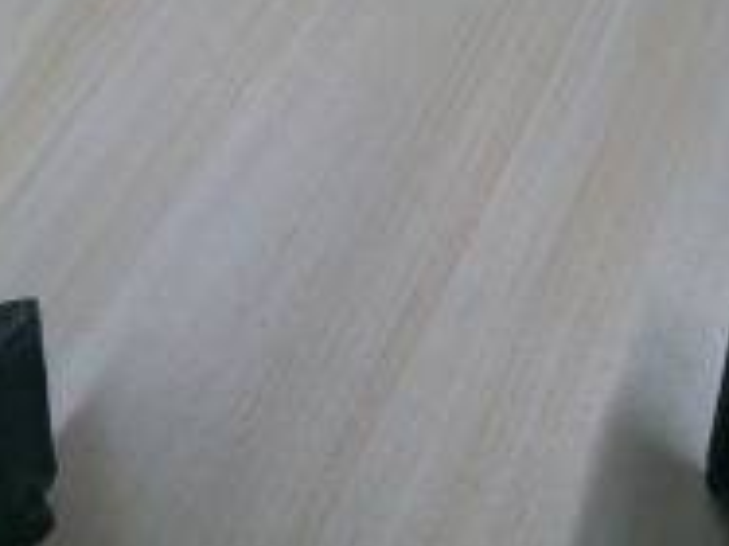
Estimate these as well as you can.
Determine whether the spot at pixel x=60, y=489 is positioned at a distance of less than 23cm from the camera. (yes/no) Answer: yes
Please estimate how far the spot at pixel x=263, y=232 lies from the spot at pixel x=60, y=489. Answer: ~4.4cm
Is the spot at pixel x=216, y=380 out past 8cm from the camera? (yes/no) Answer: yes
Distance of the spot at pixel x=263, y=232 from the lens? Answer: ~12.1cm
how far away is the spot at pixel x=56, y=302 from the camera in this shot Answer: ~11.3cm
